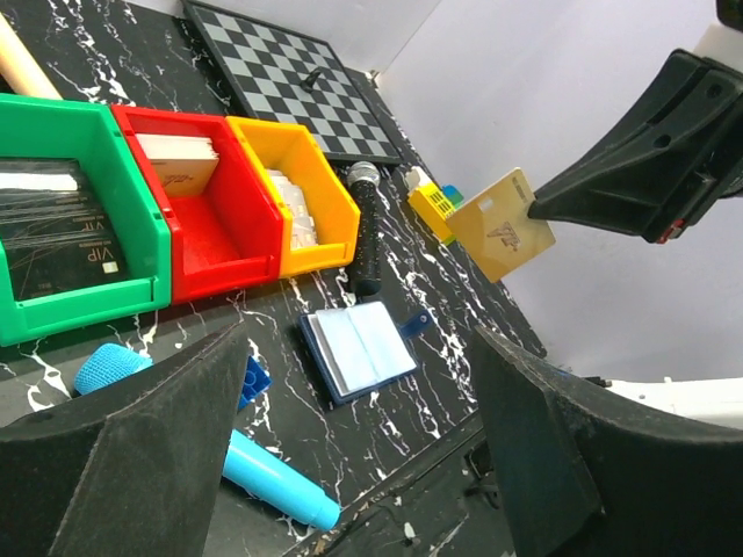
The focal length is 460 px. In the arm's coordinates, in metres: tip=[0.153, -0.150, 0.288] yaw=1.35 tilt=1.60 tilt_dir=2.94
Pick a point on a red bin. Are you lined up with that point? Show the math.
Red bin: at (225, 229)
Where the gripper would land if lowered vertically: (118, 517)
Gap right in the picture ≈ 0.010 m
Gap up in the picture ≈ 0.290 m
Picture right, in the arm's axes = (cos(yaw), sin(yaw)) = (cos(1.35), sin(1.35)) = (0.219, 0.976)
Picture up, in the arm's axes = (-sin(yaw), cos(yaw)) = (-0.976, 0.219)
Move = gap right × picture right + gap up × picture up = 0.010 × (0.219, 0.976) + 0.290 × (-0.976, 0.219) = (-0.281, 0.073) m
Target = tip + move = (0.153, -0.150) + (-0.281, 0.073) = (-0.128, -0.077) m
Distance to move = √((-0.281)² + 0.073²) = 0.290 m
Lined up (within 0.02 m)? 0.290 ≥ 0.02, so no
